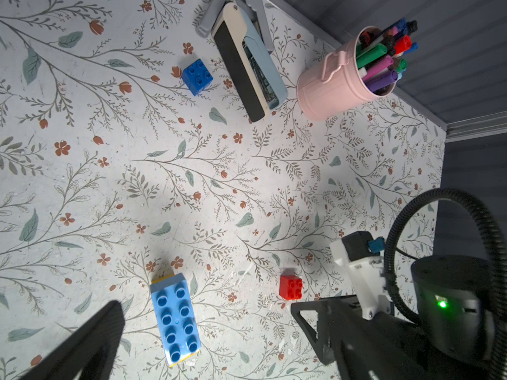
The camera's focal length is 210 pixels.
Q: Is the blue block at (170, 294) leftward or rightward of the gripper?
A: left
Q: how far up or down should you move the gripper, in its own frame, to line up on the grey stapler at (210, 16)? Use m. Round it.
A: up by 0.16 m
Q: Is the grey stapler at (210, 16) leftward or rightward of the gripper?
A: left
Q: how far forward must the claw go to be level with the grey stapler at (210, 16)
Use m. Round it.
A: 0.32 m
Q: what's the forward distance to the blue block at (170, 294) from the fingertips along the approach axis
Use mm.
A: 67 mm
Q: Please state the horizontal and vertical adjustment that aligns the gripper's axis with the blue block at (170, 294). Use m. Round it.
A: left by 0.05 m, down by 0.08 m
